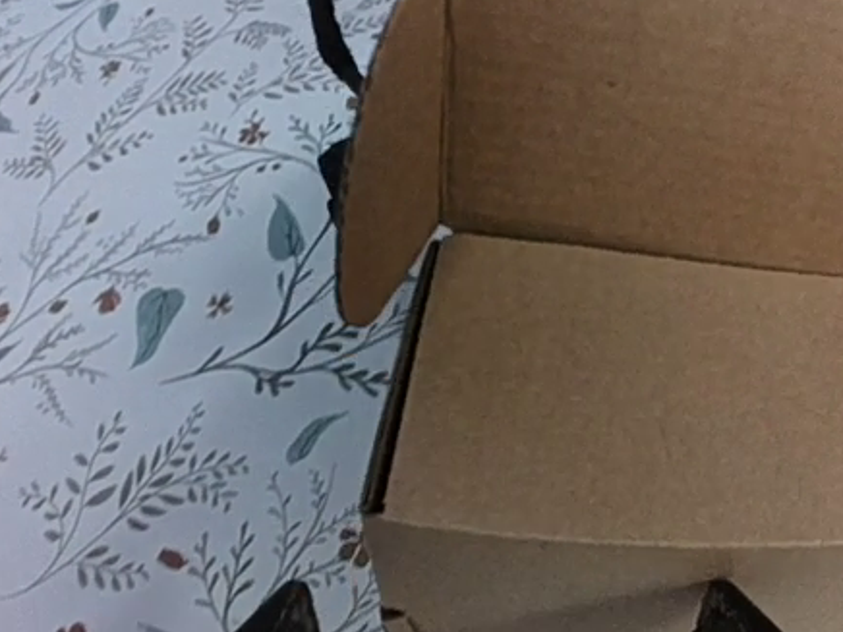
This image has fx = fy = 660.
Seen from the wrist camera, is moving the flowered table cloth @ (136, 397) toward the cardboard @ (702, 171) a move to the right or to the left?
1. right
2. left
1
in terms of distance from the camera, is the flowered table cloth @ (136, 397) farther or closer than the cardboard @ (702, 171)?
1. farther
2. closer
1
In the image, to move the cardboard @ (702, 171) to the flowered table cloth @ (136, 397), is the direction down or up?
1. down
2. up
1
